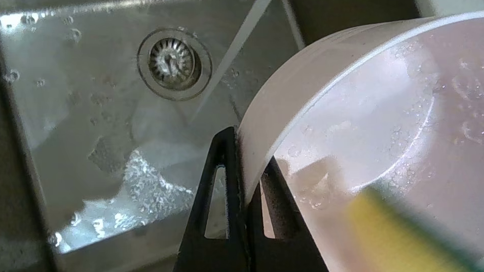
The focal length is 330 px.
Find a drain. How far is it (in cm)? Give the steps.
Position in the image: (173, 58)
Endpoints: (139, 47), (207, 81)
Span in pixels = sqrt((207 - 139)**2 + (81 - 47)**2) = 76 px
True span ~ 11.8 cm
Depth = focal length * true span / span in pixels = 330 * 11.8 / 76 = 51.2 cm
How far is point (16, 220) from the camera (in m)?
0.34
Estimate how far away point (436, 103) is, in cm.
16.4
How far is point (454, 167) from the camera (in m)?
0.17
